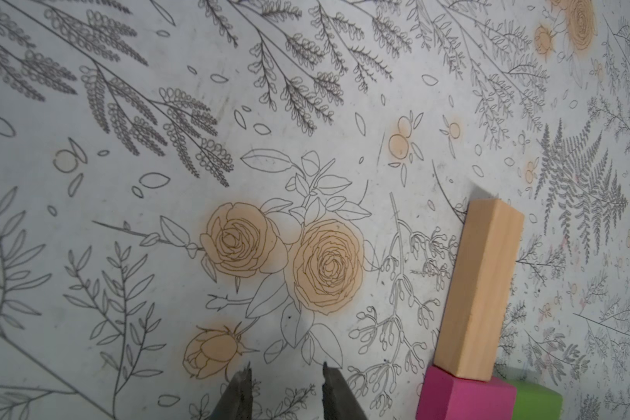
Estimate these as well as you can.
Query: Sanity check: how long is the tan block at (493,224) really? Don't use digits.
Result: Eighty-seven millimetres
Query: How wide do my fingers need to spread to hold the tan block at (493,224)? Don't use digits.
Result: Thirty-one millimetres
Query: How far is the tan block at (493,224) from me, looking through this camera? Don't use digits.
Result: One hundred thirty-three millimetres
